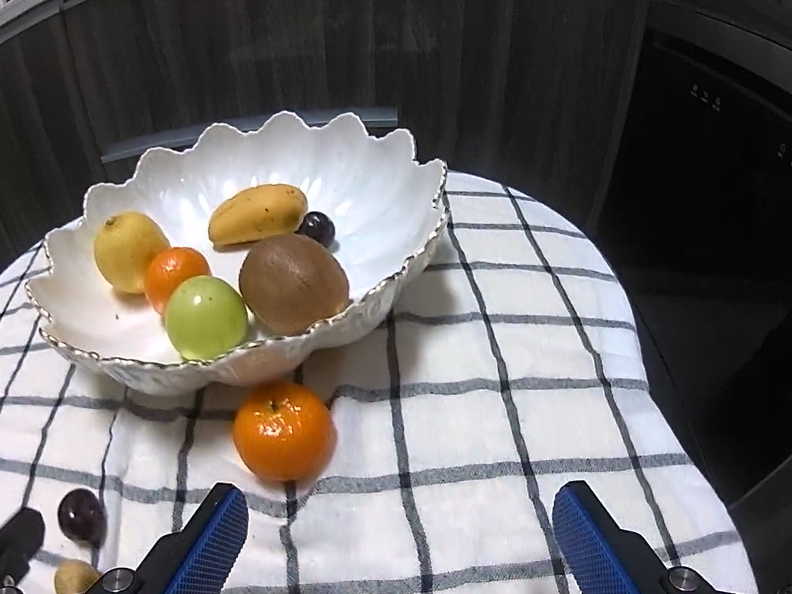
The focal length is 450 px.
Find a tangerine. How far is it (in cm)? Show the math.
Location: (284, 432)
Edges: (269, 384), (297, 479)
Size in the image = sqrt((297 - 269)**2 + (479 - 384)**2) = 99 px
Real size ~ 4.5 cm
Depth = focal length * real size / size in the image = 450 * 4.5 / 99 = 20.5 cm
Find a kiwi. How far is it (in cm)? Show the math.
Location: (292, 284)
Edges: (247, 305), (334, 258)
Size in the image = sqrt((334 - 247)**2 + (305 - 258)**2) = 99 px
Real size ~ 5.4 cm
Depth = focal length * real size / size in the image = 450 * 5.4 / 99 = 24.5 cm
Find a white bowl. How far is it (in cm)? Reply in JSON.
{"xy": [386, 202], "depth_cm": 31.6}
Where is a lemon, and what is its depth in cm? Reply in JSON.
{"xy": [127, 242], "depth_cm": 24.6}
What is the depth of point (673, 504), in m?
0.195
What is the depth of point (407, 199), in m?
0.296
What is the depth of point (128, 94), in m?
0.597
